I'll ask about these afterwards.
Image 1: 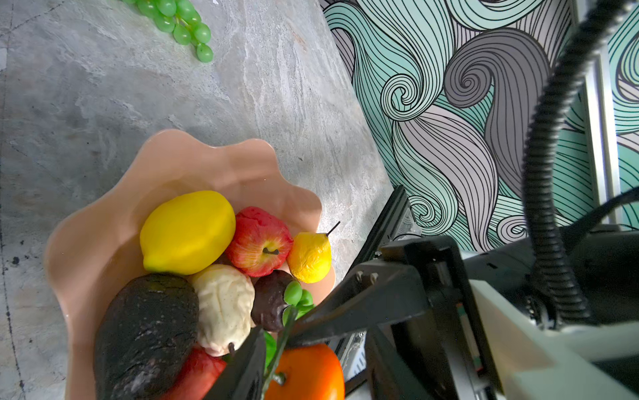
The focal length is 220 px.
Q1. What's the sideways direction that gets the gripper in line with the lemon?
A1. left

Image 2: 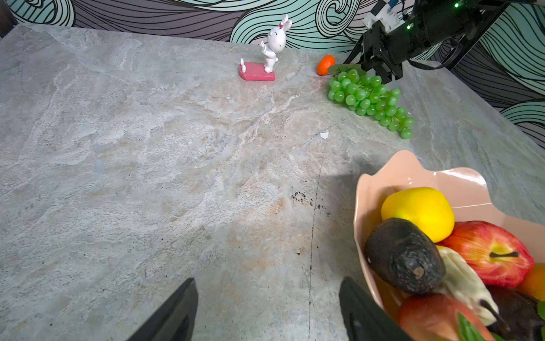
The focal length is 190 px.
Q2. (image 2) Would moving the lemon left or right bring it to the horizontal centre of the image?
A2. left

